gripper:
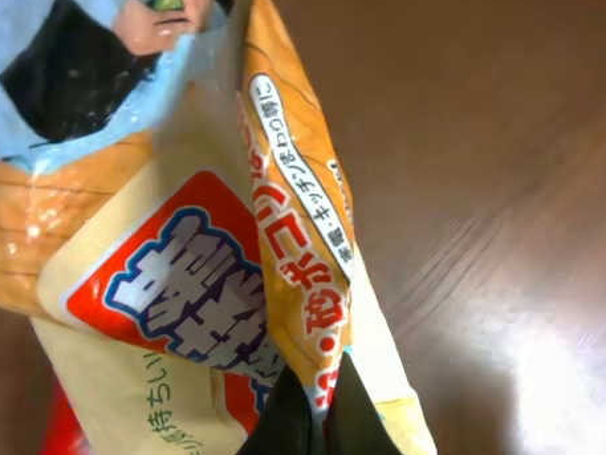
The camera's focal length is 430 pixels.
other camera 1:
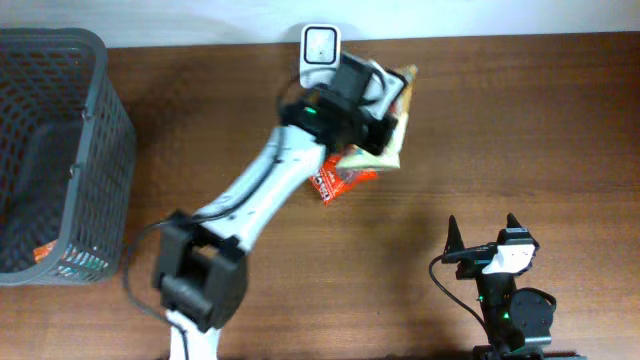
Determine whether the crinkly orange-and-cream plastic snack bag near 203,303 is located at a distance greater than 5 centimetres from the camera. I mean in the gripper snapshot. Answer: Yes
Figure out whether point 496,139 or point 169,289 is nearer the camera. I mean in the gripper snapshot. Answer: point 169,289
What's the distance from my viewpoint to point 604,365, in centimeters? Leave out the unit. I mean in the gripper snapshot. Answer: 32.8
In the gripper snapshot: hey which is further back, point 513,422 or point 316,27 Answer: point 316,27
